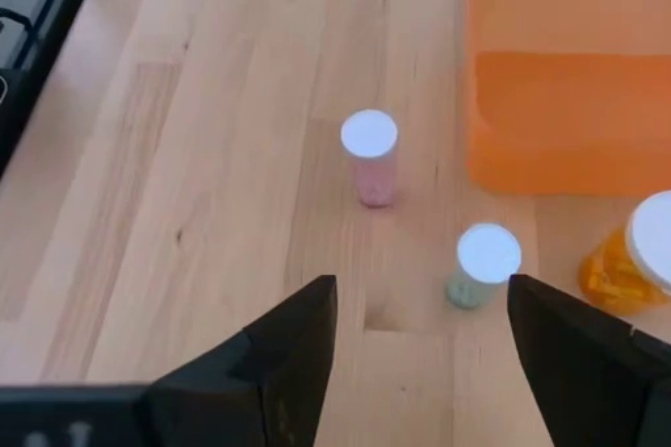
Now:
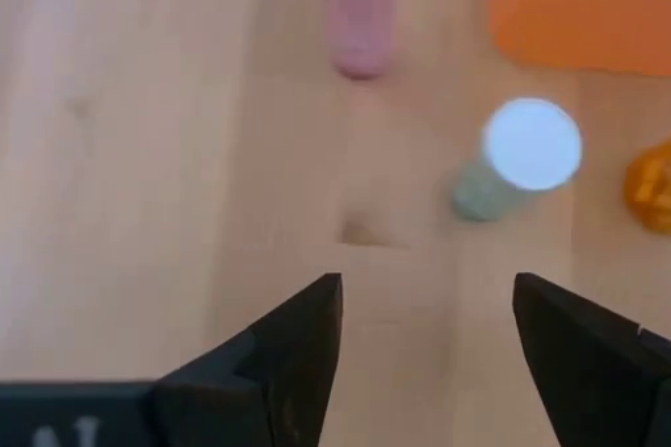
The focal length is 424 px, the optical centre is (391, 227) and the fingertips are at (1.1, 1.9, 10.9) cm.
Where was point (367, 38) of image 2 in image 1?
[380, 180]
